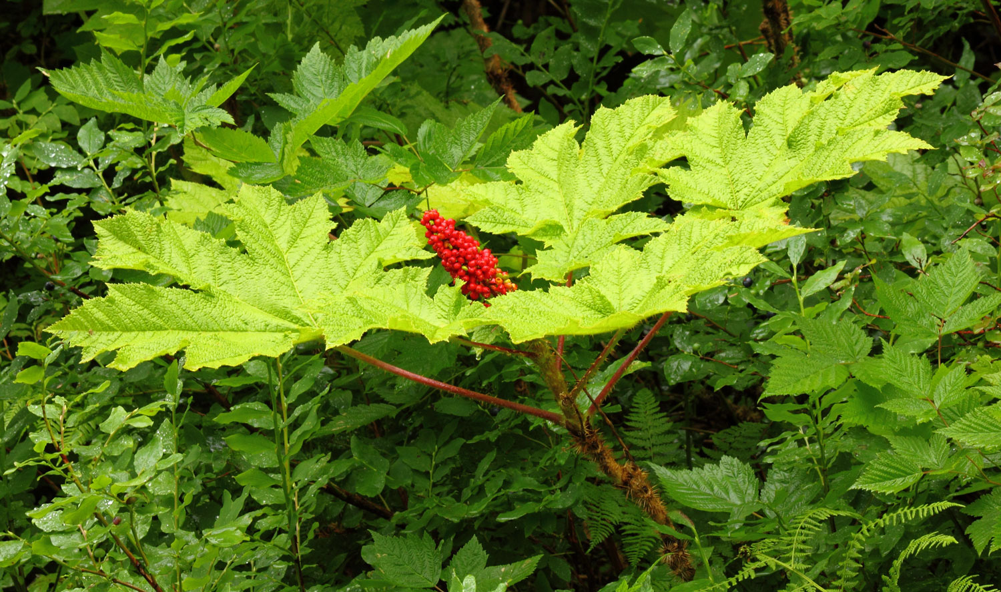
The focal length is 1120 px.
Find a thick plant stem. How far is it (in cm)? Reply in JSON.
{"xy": [604, 453], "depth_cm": 86.5}
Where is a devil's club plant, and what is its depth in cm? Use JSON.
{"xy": [536, 208], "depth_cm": 90.0}
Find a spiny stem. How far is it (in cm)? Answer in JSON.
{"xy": [452, 388], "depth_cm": 85.8}
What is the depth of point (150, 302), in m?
0.792
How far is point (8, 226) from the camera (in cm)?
117.9
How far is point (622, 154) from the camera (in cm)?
91.4
